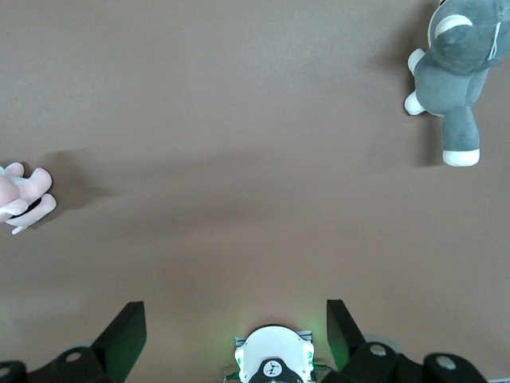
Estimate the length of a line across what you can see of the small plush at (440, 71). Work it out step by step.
Real span ≈ 12.2 cm
Opposite edges: (408, 62), (484, 84)
Span in the image = sqrt((484 - 408)^2 + (84 - 62)^2) = 79 px
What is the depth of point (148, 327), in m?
0.726
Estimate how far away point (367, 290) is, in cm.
68.3
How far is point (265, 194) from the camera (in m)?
0.625
